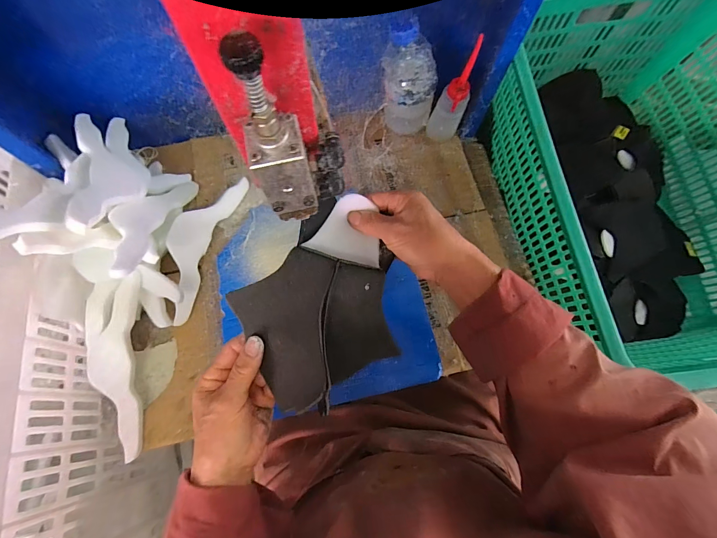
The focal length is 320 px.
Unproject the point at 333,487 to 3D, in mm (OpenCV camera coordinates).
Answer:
(-29, 259, 380)

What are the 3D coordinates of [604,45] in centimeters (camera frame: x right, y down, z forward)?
(44.4, -40.3, 57.9)

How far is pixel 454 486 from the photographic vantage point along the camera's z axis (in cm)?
31.4

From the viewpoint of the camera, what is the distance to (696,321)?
60.6 cm

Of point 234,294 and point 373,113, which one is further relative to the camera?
point 373,113

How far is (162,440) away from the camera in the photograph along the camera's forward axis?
42.5cm

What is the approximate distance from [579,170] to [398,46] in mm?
380

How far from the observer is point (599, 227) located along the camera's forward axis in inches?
21.11

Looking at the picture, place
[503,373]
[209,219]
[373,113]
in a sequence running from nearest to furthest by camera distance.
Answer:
[503,373], [209,219], [373,113]

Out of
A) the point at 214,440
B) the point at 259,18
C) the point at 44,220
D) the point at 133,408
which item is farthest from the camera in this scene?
the point at 133,408

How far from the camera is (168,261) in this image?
49.1 centimetres

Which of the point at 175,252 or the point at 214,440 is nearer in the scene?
the point at 214,440

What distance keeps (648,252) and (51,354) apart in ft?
2.920

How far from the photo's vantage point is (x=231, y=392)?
28.6 cm

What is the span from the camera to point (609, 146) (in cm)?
58.2

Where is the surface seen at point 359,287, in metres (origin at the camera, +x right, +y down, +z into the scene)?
(0.001, 0.018, 0.319)

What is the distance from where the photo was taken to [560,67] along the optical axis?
2.006 ft

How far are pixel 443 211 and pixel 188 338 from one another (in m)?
0.445

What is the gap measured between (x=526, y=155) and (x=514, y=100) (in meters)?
0.093

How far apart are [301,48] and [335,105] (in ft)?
1.412

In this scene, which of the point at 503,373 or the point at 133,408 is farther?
the point at 133,408

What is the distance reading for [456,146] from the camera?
0.580 meters

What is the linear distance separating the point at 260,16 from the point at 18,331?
0.427m
